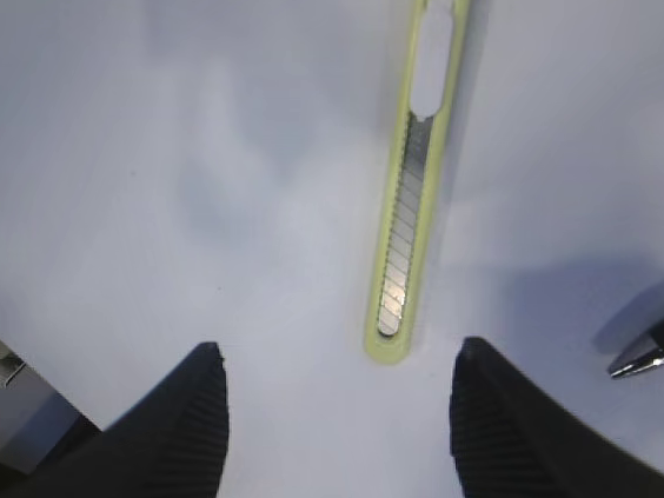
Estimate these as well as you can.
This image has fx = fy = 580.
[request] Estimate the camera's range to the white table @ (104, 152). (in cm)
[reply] Close to 19.4 centimetres.
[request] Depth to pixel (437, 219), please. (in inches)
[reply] It's about 7.0 inches away.
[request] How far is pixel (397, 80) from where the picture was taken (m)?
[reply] 0.168 metres.
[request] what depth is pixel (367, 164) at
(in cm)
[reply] About 17.7 centimetres.
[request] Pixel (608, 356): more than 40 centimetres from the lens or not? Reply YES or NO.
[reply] NO
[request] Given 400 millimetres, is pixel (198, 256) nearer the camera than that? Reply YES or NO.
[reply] YES
